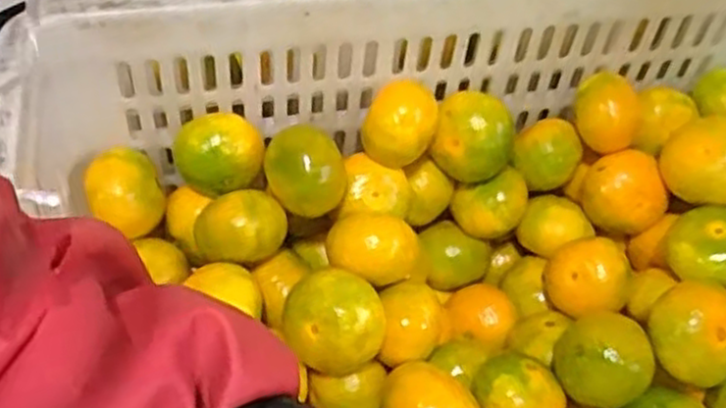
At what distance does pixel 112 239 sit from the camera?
0.283m

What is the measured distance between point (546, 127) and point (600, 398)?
0.231 metres

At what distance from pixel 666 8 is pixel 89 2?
433 mm

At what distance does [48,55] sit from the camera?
0.500 meters

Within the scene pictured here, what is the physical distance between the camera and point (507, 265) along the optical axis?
26.89 inches

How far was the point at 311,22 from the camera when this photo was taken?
53.6cm

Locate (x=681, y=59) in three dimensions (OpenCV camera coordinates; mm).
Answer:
(272, -124, 660)

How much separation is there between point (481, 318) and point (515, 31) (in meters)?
0.228

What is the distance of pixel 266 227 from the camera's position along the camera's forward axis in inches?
20.75

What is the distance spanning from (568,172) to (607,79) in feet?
0.264

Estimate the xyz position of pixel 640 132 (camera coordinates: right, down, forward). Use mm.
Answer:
(235, -60, 655)

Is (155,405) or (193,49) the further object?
(193,49)

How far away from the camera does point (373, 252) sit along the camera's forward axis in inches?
21.02

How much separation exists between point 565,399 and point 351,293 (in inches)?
6.71

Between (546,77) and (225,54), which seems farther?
(546,77)

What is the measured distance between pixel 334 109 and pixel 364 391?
0.221 meters

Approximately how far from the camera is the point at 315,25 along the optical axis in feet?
1.767

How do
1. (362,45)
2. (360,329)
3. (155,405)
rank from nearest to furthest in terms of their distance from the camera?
(155,405)
(360,329)
(362,45)

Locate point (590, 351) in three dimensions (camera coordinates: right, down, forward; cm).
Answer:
(15.2, 9.9, 51.6)

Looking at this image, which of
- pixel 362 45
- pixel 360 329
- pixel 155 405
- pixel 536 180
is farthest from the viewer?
pixel 536 180

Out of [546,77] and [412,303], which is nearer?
[412,303]

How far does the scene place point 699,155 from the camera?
58.9 cm

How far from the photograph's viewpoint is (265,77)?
57.5 centimetres
